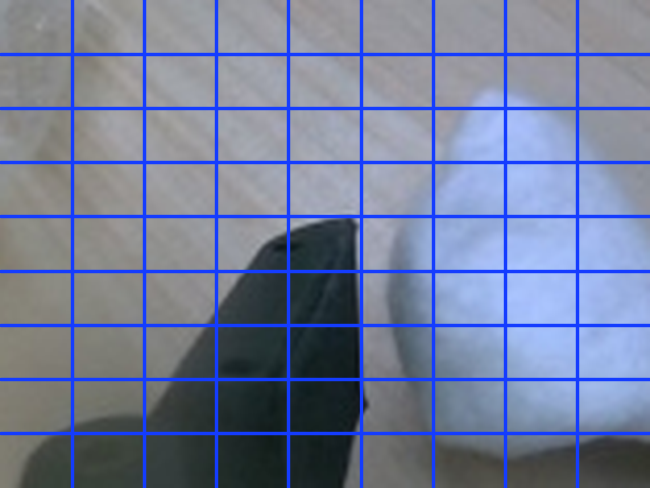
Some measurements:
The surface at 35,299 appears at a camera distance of 15 centimetres.
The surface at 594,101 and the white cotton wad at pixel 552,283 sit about 6 centimetres from each other.
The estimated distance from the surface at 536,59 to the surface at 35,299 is 9 centimetres.
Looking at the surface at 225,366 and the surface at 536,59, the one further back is the surface at 536,59.
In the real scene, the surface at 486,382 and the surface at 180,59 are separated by 9 centimetres, point to point.
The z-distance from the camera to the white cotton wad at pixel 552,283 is 9 centimetres.
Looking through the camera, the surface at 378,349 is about 13 centimetres away.
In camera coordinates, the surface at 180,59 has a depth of 16 centimetres.
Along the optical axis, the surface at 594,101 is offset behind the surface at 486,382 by 4 centimetres.
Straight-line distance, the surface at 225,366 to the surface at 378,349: 6 centimetres.
